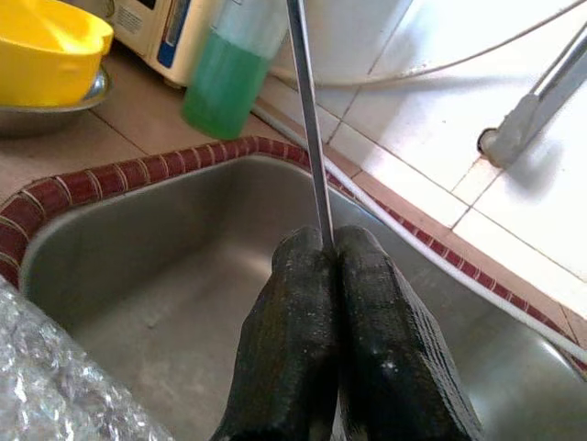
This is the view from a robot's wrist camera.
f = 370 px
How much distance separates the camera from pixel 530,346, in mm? The depth is 346 mm.
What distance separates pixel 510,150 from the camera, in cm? Estimated at 33 cm.
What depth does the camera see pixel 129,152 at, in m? It's about 0.25 m away.
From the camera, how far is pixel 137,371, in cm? The camera is 29 cm from pixel 137,371.
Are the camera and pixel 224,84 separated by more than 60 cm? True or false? false
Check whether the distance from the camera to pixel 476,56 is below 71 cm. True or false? true
